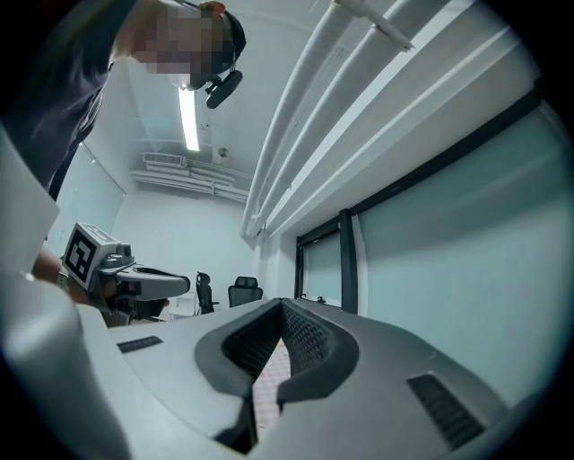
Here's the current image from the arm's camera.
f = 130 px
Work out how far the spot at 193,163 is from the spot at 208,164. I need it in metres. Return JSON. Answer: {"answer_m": 0.29}
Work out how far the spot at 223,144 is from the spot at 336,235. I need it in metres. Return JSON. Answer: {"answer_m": 2.23}
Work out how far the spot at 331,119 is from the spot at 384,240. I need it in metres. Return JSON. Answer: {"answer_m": 0.84}
